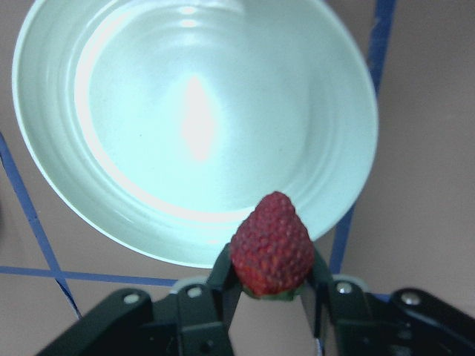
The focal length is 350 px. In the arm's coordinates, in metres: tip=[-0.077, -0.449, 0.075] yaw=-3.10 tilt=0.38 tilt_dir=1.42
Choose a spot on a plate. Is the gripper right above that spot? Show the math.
Plate: pixel (167, 113)
Where the gripper would land: (272, 168)
Offset right in the image ≈ -0.064 m
Offset up in the image ≈ 0.039 m
Image right, in the arm's axes = (cos(yaw), sin(yaw)) = (cos(-3.10), sin(-3.10)) = (-0.999, -0.042)
Image up, in the arm's axes = (-sin(yaw), cos(yaw)) = (0.042, -0.999)
Move = offset right × image right + offset up × image up = -0.064 × (-0.999, -0.042) + 0.039 × (0.042, -0.999) = (0.066, -0.036) m
New position = tip + move = (-0.077, -0.449) + (0.066, -0.036) = (-0.011, -0.485) m
Distance to move = √(0.066² + (-0.036)²) = 0.075 m
Lined up (within 0.02 m)? 0.075 ≥ 0.02, so no
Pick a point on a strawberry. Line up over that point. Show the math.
Strawberry: pixel (271, 246)
Where the gripper would land: (272, 168)
Offset right in the image ≈ 0.001 m
Offset up in the image ≈ 0.025 m (as if seen from straight overhead; perspective puts the point's pixel below the landing spot)
Image right, in the arm's axes = (cos(yaw), sin(yaw)) = (cos(-3.10), sin(-3.10)) = (-0.999, -0.042)
Image up, in the arm's axes = (-sin(yaw), cos(yaw)) = (0.042, -0.999)
Move = offset right × image right + offset up × image up = 0.001 × (-0.999, -0.042) + 0.025 × (0.042, -0.999) = (0.000, -0.025) m
New position = tip + move = (-0.077, -0.449) + (0.000, -0.025) = (-0.077, -0.474) m
Distance to move = √(0.000² + (-0.025)²) = 0.025 m
Already lined up (within 0.02 m)? 0.025 ≥ 0.02, so no
